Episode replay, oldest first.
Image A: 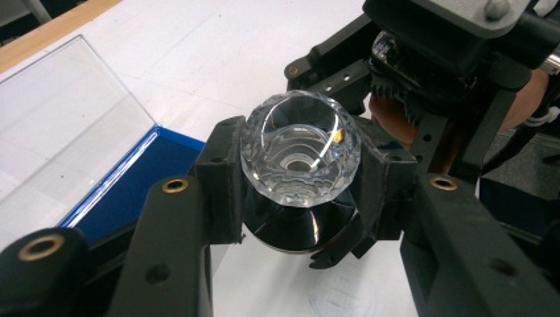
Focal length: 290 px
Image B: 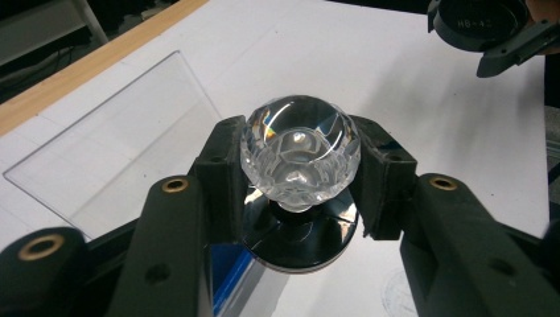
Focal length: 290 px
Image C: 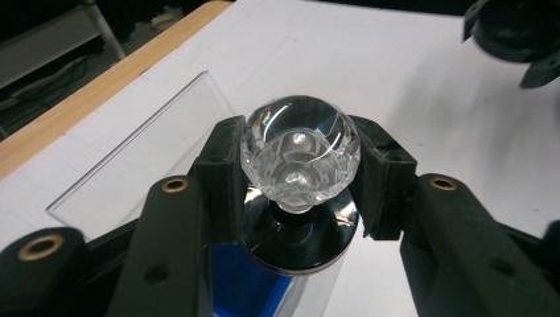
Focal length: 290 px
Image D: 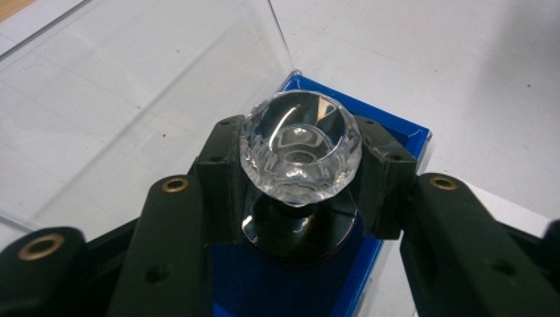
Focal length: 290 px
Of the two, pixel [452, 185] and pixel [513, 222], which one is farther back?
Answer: pixel [513, 222]
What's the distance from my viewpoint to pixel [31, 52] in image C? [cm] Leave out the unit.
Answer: 132.3
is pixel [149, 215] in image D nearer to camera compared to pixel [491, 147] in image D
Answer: Yes.
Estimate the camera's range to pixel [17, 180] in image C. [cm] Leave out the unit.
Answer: 29.2
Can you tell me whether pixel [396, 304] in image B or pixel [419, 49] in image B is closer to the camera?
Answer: pixel [396, 304] in image B
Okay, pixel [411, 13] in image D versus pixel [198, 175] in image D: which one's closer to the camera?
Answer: pixel [198, 175] in image D
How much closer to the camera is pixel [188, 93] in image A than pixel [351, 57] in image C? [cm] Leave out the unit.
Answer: 7.6
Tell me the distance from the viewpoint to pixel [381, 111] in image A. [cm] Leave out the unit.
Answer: 17.9
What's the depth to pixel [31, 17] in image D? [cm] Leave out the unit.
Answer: 22.7
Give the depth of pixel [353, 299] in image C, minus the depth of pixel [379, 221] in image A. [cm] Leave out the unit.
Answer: 11.1
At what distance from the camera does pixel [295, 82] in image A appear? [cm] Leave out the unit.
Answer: 15.7
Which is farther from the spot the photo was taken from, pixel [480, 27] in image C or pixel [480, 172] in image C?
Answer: pixel [480, 172] in image C
